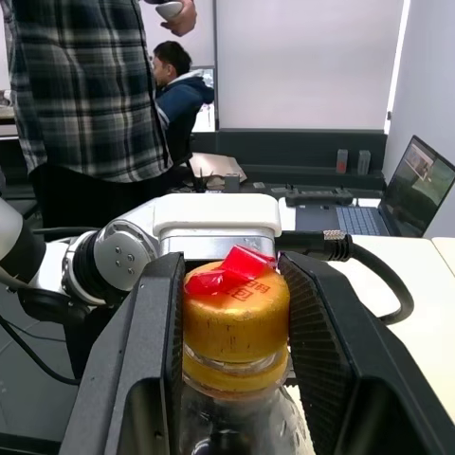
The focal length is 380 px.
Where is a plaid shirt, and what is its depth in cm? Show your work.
Position in the image: (100, 85)
Edges: (12, 98), (153, 78)
Span in the image = √((153 - 12)² + (98 - 78)²) = 142 px
Actual span ≈ 28.9 cm
Depth = focal length × actual span / span in the image = 380 × 28.9 / 142 = 77.3 cm
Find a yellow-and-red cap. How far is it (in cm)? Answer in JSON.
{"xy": [235, 295], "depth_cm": 8.9}
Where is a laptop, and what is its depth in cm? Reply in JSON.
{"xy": [416, 186], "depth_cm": 90.7}
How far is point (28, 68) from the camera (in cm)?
69.9
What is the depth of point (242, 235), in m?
0.125
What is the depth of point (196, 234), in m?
0.125
